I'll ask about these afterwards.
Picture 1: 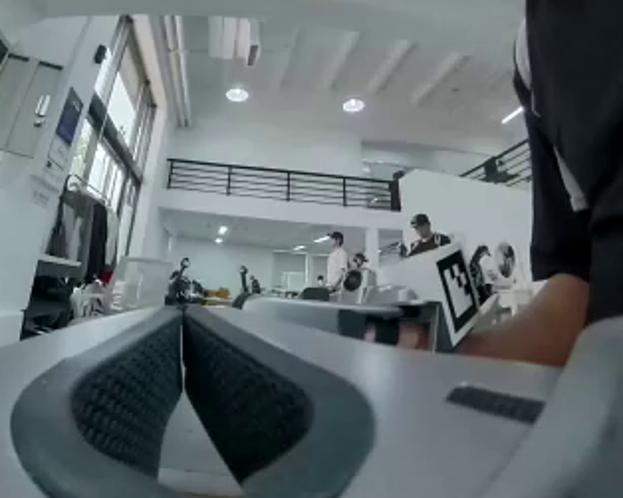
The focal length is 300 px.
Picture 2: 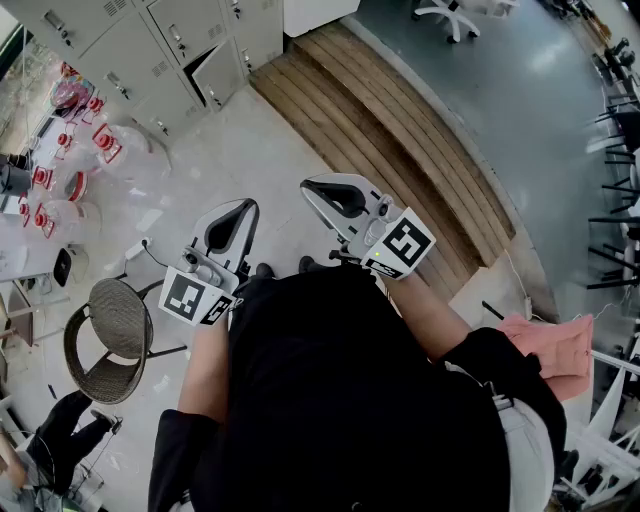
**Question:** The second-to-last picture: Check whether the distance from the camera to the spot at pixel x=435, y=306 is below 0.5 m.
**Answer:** yes

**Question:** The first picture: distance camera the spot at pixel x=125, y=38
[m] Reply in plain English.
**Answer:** The depth is 3.037 m.

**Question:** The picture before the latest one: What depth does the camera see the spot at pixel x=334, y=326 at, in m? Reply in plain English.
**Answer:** The depth is 0.198 m.

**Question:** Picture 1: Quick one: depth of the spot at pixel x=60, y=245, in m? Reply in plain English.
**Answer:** About 1.926 m.

